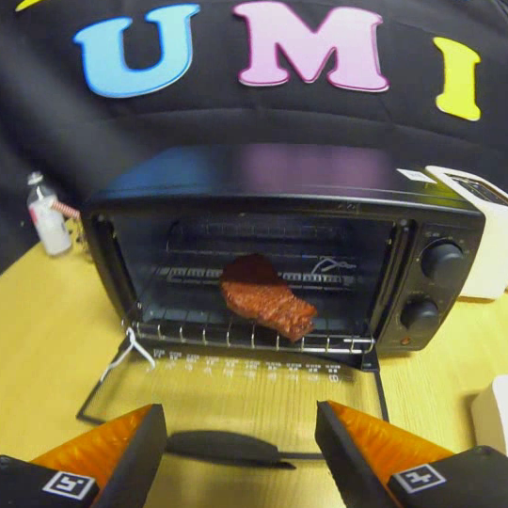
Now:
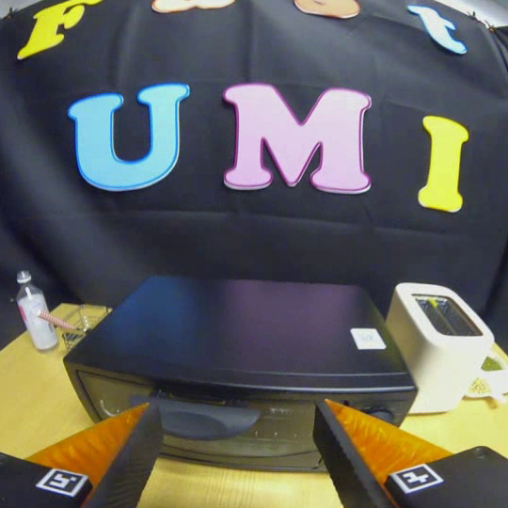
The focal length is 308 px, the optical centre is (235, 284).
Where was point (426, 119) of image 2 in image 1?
[437, 40]
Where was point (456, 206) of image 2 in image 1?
[475, 116]
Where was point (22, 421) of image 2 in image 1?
[30, 328]
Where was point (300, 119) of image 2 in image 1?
[313, 28]
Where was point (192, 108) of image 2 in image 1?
[202, 24]
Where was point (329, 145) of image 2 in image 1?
[344, 50]
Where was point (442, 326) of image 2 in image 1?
[482, 197]
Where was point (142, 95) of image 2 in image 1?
[150, 15]
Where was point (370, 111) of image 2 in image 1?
[381, 27]
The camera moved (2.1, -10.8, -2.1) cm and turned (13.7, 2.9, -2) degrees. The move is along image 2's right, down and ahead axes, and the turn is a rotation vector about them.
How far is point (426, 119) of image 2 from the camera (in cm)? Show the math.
In image 1: (437, 40)
Lens distortion: too large to triangulate
Depth ≈ 59.7 cm
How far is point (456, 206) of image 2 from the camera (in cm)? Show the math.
In image 1: (475, 116)
Lens distortion: too large to triangulate
Depth ≈ 68.8 cm
